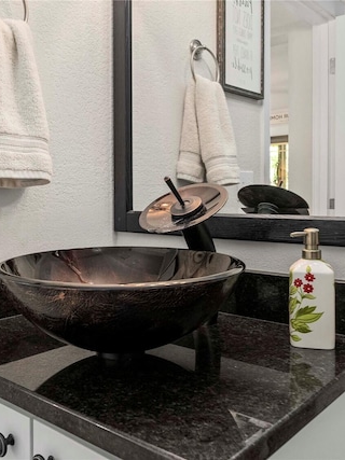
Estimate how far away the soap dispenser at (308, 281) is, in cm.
84.1
